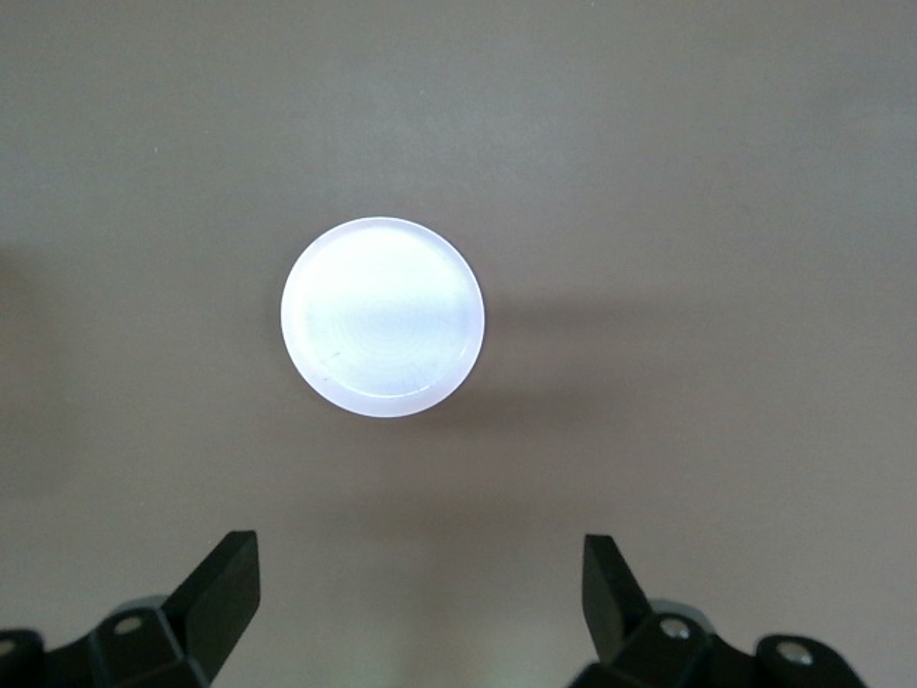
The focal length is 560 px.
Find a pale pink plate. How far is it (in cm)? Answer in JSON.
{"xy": [383, 317], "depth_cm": 52.1}
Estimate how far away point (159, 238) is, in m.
0.507
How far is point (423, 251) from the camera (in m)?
0.506
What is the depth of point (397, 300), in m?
0.518
